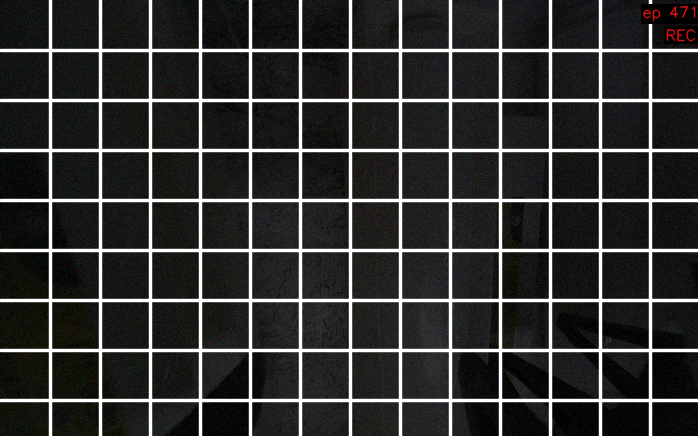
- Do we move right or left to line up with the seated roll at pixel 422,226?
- right
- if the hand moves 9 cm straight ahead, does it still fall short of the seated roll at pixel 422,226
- no
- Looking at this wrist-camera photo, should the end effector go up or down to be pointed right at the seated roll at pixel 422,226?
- up
